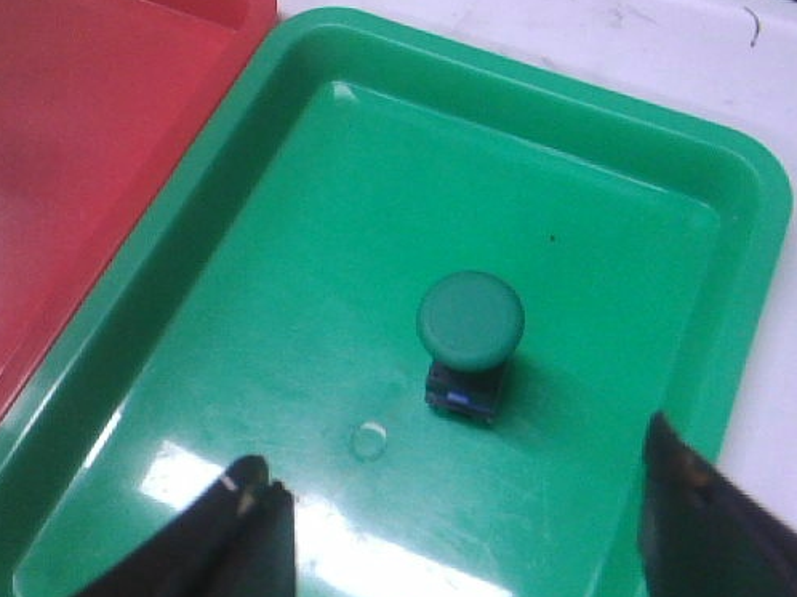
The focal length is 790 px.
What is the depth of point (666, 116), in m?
0.365
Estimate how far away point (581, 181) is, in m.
0.385
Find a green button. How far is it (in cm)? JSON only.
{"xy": [471, 319], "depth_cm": 27.2}
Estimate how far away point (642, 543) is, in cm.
11.4
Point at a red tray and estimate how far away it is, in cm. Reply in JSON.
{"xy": [93, 42], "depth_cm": 42.5}
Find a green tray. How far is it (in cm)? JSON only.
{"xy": [381, 157], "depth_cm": 39.2}
